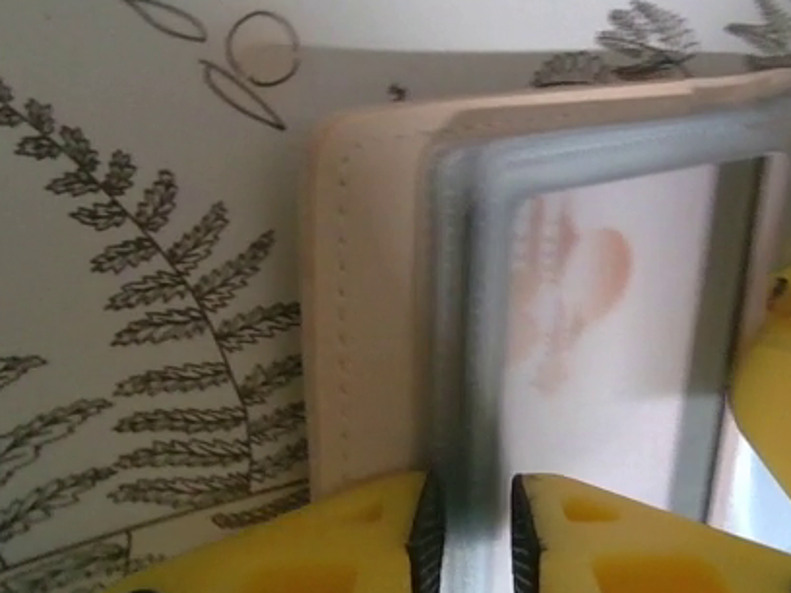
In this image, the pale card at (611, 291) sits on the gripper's right.
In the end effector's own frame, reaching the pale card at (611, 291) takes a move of 0.017 m to the right, 0.022 m up and 0.015 m forward.
